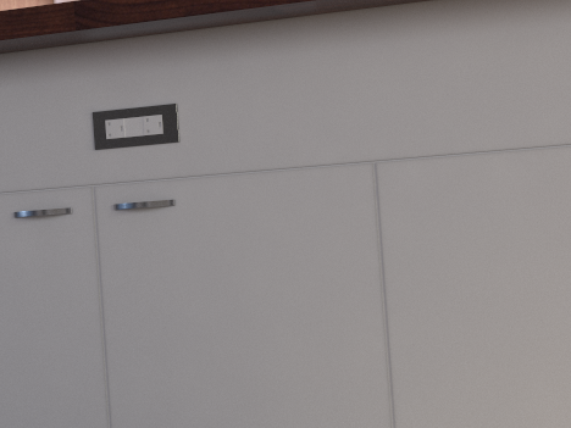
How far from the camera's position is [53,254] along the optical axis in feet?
6.47

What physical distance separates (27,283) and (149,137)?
358 mm

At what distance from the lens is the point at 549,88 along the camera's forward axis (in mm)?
1675

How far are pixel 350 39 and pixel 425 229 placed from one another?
338mm

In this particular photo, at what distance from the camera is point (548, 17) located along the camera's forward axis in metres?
1.67

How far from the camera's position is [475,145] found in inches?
67.6

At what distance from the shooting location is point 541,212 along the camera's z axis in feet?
5.53

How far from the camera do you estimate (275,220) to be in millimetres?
1832

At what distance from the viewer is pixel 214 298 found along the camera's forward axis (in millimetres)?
1872

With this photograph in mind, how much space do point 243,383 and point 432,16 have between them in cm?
69

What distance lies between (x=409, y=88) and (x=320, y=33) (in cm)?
18

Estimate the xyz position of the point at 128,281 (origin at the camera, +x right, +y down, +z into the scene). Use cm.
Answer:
(-27, 12, 192)

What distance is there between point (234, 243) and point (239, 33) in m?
0.36

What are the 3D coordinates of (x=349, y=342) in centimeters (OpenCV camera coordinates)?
(11, 21, 179)

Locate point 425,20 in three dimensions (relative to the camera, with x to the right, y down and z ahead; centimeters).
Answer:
(23, -32, 174)

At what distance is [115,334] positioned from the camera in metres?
1.94

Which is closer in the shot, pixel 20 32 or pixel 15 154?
pixel 20 32

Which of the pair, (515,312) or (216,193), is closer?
(515,312)

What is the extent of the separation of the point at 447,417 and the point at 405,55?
23.3 inches

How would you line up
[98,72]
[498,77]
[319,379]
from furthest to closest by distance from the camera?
[98,72], [319,379], [498,77]

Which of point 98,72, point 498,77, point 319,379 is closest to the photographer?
point 498,77

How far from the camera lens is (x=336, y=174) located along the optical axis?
5.89 feet

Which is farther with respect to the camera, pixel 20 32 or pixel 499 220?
pixel 20 32
